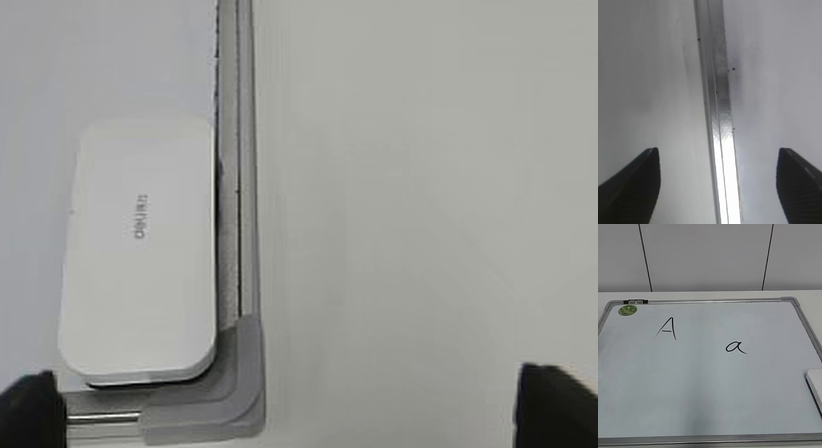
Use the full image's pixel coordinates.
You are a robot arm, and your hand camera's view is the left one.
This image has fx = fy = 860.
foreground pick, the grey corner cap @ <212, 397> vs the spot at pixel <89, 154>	the grey corner cap @ <212, 397>
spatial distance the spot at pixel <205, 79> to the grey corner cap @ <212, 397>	182 mm
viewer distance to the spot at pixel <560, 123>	442 mm
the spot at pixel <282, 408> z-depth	354 mm
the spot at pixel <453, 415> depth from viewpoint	352 mm
